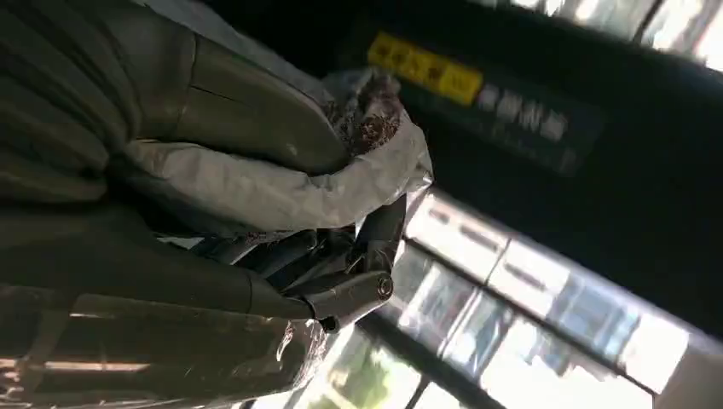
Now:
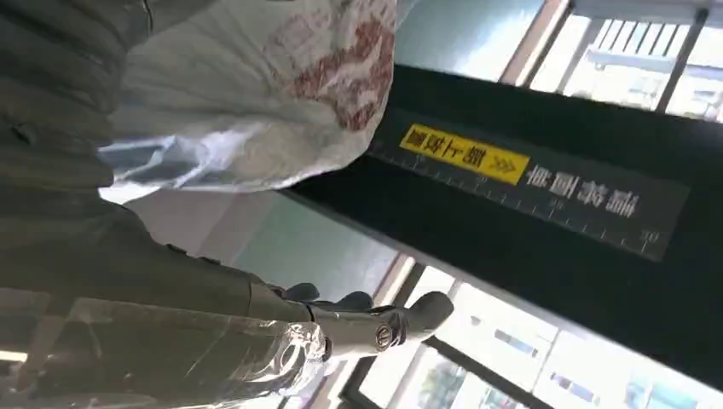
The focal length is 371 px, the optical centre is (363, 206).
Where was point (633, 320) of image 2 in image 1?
[540, 224]
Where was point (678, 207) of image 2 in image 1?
[597, 133]
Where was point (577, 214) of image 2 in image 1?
[515, 134]
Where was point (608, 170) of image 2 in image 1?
[545, 94]
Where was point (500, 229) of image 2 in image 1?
[449, 144]
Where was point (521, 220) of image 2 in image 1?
[467, 136]
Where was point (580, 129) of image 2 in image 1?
[533, 53]
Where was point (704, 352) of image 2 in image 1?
[584, 248]
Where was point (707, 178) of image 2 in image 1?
[627, 108]
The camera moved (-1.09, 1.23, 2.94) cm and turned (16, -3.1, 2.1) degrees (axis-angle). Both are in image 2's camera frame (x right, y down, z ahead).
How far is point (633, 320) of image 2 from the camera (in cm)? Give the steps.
Match in image 1: (540, 224)
Lens distortion: small
Without the rotation = (540, 224) rotated by (-16, 3.1, -2.1) degrees = (578, 327)
Shift in x = 578 - 633 = -55 px
Pixels from centre = 578 - 363 = 215 px
Depth = (focal length · move right - pixels from centre · move ahead) / shift = (371 · (-1.09) - 215 · 2.94) / (-55) = (-404.39 - 632.1) / (-55) = -1036.49 / (-55) = 18.8 cm
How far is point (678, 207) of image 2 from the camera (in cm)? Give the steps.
Match in image 1: (597, 133)
Lens distortion: small
Without the rotation = (597, 133) rotated by (-16, 3.1, -2.1) degrees = (620, 228)
Shift in x = 620 - 678 = -58 px
Pixels from centre = 620 - 363 = 257 px
Depth = (focal length · move right - pixels from centre · move ahead) / shift = (371 · (-1.09) - 257 · 2.94) / (-58) = (-404.39 - 755.58) / (-58) = -1159.97 / (-58) = 20.0 cm
